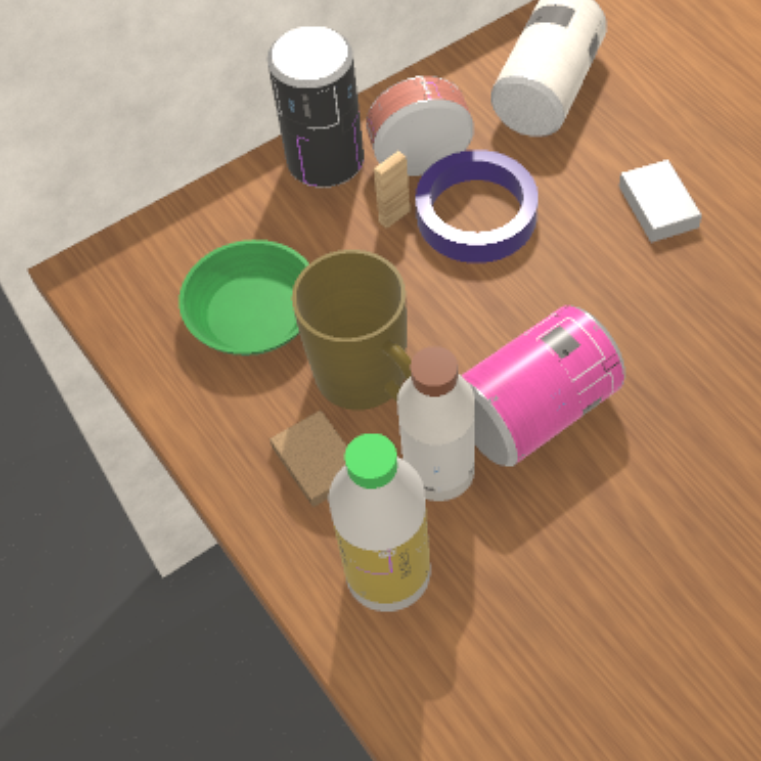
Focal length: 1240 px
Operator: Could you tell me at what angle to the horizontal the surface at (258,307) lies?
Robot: 0°
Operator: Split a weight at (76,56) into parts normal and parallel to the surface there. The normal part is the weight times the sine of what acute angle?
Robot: 0°
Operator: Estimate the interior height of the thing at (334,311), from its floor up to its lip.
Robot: 9.6 cm
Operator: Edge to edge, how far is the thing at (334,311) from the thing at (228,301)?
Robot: 1.1 cm
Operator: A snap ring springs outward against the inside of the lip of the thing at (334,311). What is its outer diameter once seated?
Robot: 7.3 cm
